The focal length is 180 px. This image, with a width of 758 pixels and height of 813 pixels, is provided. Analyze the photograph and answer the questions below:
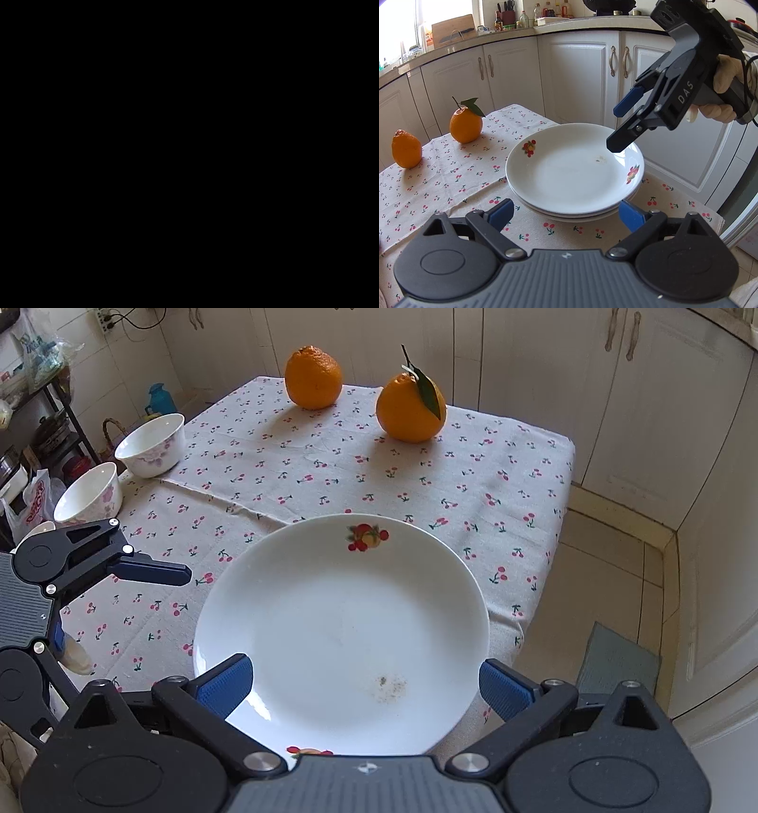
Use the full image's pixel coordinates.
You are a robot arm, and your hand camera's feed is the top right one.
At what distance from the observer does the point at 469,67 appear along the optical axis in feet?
2.59

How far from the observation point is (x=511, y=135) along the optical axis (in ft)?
1.22

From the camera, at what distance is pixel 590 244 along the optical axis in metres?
0.18

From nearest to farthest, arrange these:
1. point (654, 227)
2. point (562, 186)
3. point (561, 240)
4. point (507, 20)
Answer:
point (654, 227) → point (561, 240) → point (562, 186) → point (507, 20)

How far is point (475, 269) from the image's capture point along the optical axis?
46 millimetres

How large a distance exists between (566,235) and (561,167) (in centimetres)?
10.2

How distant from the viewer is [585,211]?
0.15m

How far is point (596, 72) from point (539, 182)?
2.410ft

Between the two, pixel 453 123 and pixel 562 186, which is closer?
pixel 562 186

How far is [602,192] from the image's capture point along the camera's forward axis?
0.686ft

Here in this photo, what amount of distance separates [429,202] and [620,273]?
30.6 centimetres

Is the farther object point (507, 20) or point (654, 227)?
point (507, 20)

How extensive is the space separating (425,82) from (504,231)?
3.128 feet

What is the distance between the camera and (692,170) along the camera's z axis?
2.084 feet

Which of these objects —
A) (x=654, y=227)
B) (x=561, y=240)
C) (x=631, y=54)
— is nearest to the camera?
(x=654, y=227)

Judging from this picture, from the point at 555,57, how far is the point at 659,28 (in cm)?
66.4

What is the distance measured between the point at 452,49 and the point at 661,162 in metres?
1.20

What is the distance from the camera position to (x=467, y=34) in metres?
0.92

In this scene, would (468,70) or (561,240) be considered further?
(468,70)

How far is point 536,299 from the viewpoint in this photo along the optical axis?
0.123 feet

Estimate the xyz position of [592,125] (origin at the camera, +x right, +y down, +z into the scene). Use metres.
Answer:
(0.042, -0.056, 0.287)

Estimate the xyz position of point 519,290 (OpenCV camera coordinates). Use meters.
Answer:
(-0.014, 0.038, 0.040)

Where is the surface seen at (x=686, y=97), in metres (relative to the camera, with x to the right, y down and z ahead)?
(0.086, -0.045, 0.101)
